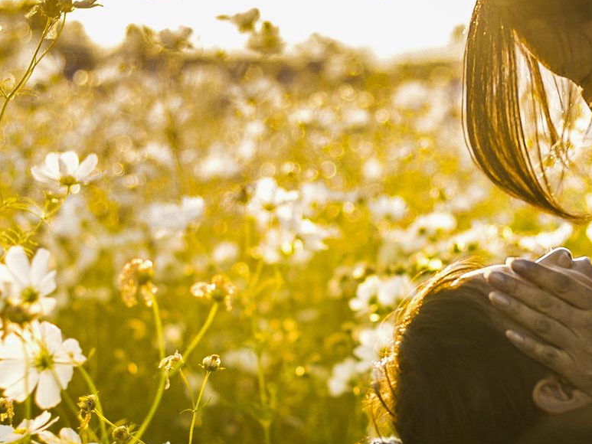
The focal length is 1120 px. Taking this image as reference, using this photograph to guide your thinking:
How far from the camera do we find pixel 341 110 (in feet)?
12.4

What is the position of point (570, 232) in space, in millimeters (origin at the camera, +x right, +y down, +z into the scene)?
(582, 22, 2335)

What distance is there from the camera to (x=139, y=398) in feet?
8.39

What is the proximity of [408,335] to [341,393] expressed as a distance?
3.55ft

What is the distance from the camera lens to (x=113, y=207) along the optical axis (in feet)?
11.3

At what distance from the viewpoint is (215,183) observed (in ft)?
13.4

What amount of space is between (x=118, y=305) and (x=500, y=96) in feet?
6.46

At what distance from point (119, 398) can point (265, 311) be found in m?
0.46

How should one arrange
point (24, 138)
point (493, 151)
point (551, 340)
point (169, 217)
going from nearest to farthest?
point (551, 340), point (493, 151), point (169, 217), point (24, 138)

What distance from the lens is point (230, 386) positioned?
2.70 meters

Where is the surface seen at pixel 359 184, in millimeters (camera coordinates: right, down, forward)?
(210, -125, 3691)

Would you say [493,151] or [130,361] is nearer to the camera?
[493,151]

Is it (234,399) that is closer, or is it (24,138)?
(234,399)

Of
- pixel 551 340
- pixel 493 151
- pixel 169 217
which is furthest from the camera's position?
pixel 169 217

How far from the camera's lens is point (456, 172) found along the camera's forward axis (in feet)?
15.2

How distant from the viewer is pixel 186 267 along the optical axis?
3.29 m

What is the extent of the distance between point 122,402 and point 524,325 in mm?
1514

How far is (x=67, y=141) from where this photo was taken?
138 inches

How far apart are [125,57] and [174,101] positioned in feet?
1.92

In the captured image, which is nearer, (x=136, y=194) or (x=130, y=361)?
(x=130, y=361)

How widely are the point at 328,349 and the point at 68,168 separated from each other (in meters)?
1.24

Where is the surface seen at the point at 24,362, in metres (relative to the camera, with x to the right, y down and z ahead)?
(-0.26, 0.14, 1.13)

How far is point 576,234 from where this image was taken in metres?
2.66
